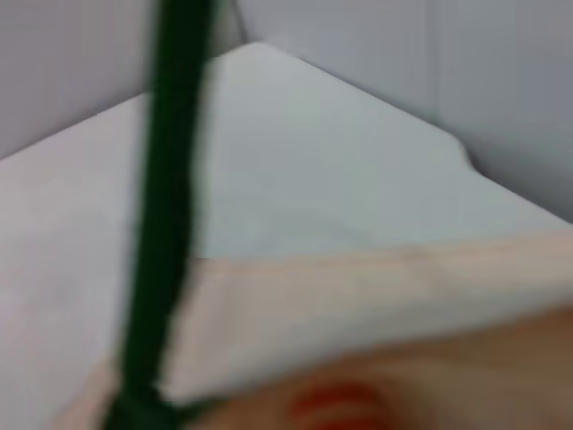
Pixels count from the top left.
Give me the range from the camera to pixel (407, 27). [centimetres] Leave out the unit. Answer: 47.7
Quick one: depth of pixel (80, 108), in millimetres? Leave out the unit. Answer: 704
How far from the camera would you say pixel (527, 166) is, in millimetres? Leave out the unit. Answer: 430
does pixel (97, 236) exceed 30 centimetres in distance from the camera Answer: yes
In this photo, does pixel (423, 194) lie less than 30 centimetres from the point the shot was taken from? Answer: no
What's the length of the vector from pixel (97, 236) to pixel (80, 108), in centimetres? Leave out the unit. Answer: 27.7
